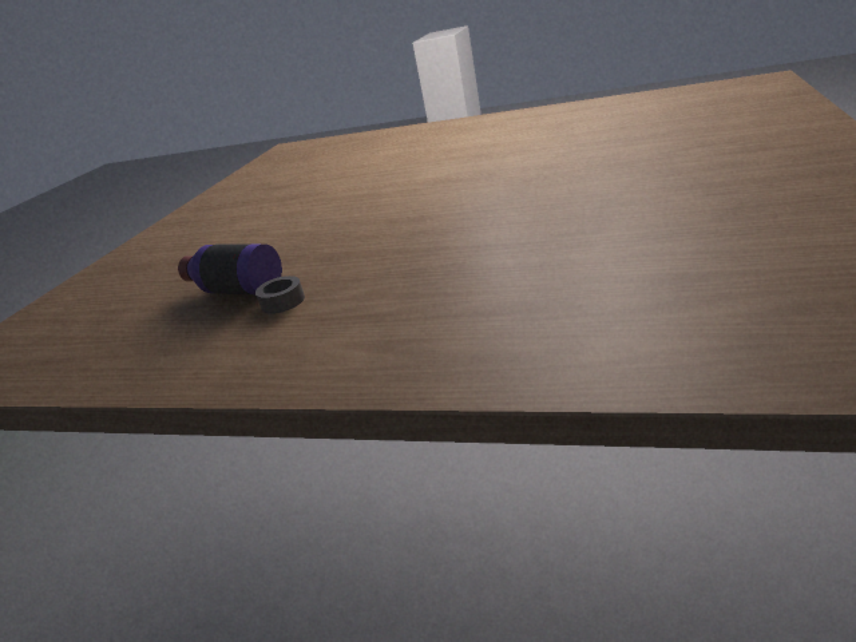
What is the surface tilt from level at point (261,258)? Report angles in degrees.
90
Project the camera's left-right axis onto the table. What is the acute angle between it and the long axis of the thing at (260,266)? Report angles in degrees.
23
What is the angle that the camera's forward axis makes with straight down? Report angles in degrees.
61
